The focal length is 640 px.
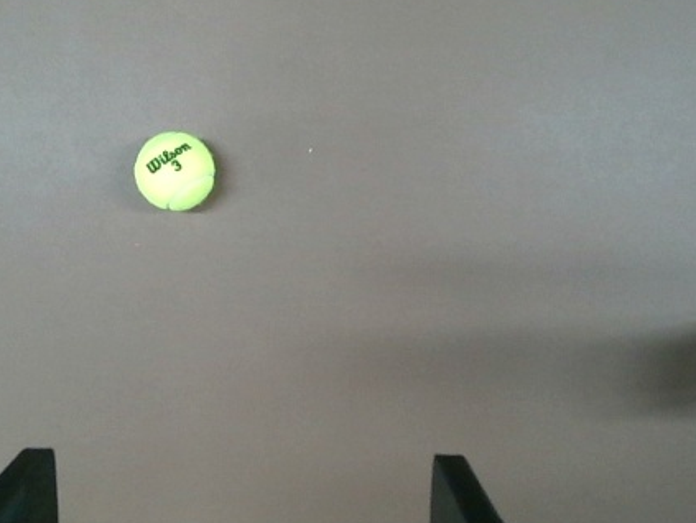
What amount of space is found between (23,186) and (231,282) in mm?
213

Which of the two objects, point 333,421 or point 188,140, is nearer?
point 188,140

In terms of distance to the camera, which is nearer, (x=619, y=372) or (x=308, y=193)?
(x=308, y=193)

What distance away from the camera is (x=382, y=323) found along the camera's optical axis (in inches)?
24.36

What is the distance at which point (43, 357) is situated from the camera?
58.5cm

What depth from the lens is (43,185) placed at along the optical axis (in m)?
0.567

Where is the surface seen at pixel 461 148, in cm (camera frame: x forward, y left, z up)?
(60.9, -10.5, 10.6)

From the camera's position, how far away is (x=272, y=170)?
591 millimetres

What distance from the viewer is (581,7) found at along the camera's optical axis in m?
0.607

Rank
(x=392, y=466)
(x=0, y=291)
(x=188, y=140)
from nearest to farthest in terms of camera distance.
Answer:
1. (x=188, y=140)
2. (x=0, y=291)
3. (x=392, y=466)

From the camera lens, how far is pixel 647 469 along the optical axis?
66.6 cm

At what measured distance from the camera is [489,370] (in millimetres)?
636

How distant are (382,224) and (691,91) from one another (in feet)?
1.042

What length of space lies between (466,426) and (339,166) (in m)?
0.282

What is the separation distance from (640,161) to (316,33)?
0.330 meters

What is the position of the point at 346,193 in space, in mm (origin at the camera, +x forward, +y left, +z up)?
(601, 3, 64)

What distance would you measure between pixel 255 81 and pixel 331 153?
0.097 m

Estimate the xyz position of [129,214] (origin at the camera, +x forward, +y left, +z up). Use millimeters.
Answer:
(580, 205, 44)

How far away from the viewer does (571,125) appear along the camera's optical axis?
61.9 centimetres

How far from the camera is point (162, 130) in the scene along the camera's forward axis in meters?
0.575

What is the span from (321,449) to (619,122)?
422 mm

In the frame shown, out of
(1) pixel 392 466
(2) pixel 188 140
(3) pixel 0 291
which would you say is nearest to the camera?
(2) pixel 188 140

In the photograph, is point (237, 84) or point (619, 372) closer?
point (237, 84)
